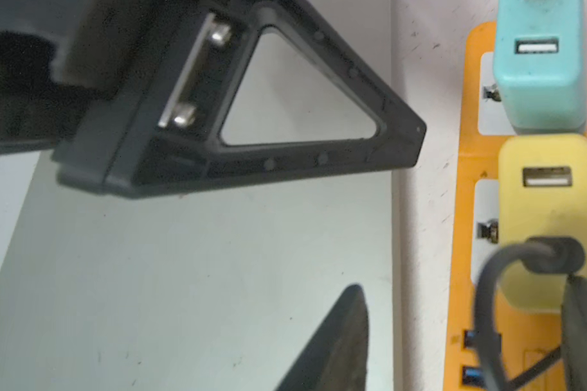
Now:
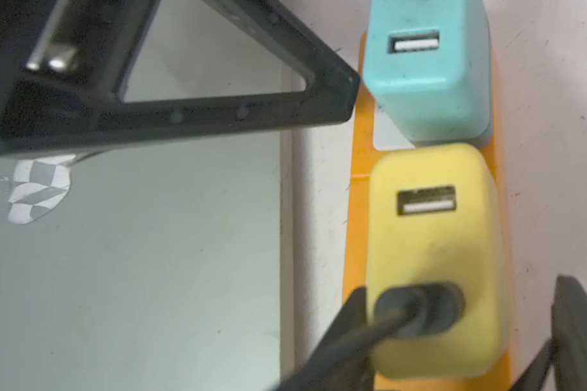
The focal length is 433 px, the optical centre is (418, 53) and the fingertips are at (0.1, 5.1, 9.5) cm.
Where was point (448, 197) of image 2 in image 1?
[564, 176]
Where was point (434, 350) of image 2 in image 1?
[557, 287]
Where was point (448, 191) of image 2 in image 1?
[563, 171]
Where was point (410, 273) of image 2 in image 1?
[536, 230]
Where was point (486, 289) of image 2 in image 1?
out of view
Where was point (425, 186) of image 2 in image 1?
[545, 165]
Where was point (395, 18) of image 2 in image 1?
[520, 25]
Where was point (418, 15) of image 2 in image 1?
[540, 24]
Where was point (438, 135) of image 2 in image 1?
[543, 124]
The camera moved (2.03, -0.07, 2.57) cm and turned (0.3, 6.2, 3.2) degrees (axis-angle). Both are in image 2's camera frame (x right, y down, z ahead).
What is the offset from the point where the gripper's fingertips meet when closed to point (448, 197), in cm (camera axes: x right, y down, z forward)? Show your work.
Same point in image 1: (564, 176)
Lens distortion: small
Without the rotation = (564, 176) rotated by (-0.3, -6.2, -3.2) degrees = (520, 168)
Parallax in x = 520 - 448 = 72 px
Pixels from centre = 520 - 418 = 102 px
Depth = (focal length * move right - pixels from centre * move ahead) / parallax = (433 * 2.03 - 102 * 2.57) / 72 = (878.99 - 262.14) / 72 = 616.85 / 72 = 8.6 cm
Right of the camera: about 0.6 cm
Down from the camera: about 2.6 cm
From the fingertips = (right, down, depth) - fingertips = (0.6, 2.6, 8.6) - (0.1, 5.1, 9.5) = (0.5, -2.5, -0.9) cm
Between the fingers? no
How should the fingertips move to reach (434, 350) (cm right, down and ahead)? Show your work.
Same point in image 1: (557, 287)
Lens distortion: small
Without the rotation = (557, 287) rotated by (-0.3, -6.2, -3.2) degrees = (520, 276)
Parallax in x = 520 - 434 = 86 px
Pixels from centre = 520 - 418 = 102 px
Depth = (focal length * move right - pixels from centre * move ahead) / parallax = (433 * 2.03 - 102 * 2.57) / 86 = (878.99 - 262.14) / 86 = 616.85 / 86 = 7.2 cm
Right of the camera: about 0.3 cm
Down from the camera: about 4.6 cm
From the fingertips = (right, down, depth) - fingertips = (0.3, 4.6, 7.2) - (0.1, 5.1, 9.5) = (0.2, -0.5, -2.3) cm
Between the fingers? maybe
